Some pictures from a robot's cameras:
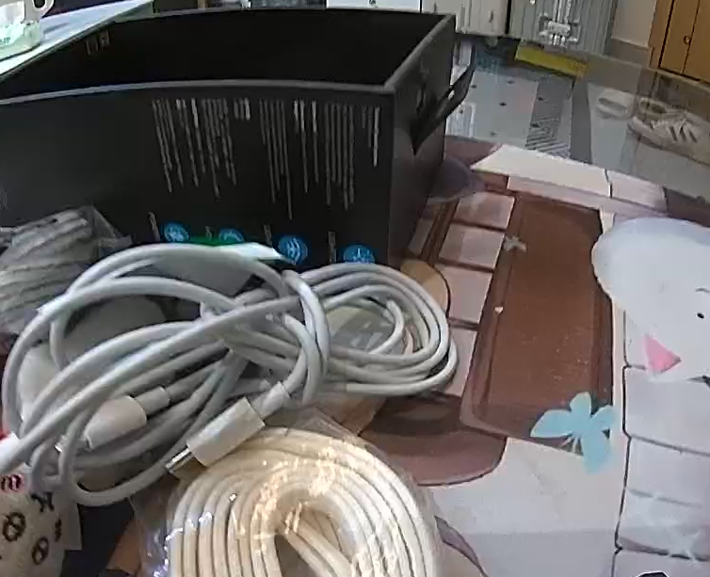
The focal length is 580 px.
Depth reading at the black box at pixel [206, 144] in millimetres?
167 mm
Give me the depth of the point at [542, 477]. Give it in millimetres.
138 mm
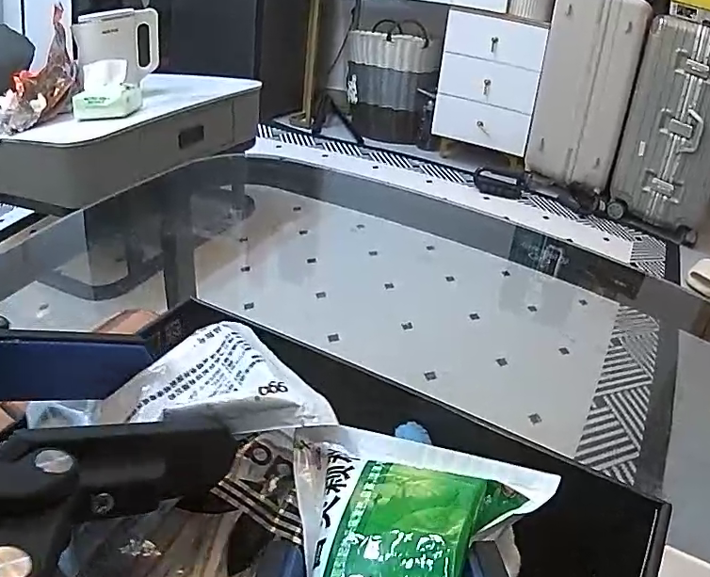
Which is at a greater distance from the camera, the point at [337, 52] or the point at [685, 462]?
the point at [337, 52]
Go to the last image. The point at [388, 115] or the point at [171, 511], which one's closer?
the point at [171, 511]
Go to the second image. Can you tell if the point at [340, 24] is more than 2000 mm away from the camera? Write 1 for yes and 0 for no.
1
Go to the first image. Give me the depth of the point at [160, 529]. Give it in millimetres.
115 mm
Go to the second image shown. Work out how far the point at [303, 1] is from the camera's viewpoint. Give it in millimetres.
2207 mm
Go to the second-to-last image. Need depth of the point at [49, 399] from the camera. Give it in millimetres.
97 mm
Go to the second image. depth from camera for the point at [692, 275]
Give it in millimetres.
1473 mm
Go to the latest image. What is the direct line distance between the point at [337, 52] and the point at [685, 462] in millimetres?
2426 mm
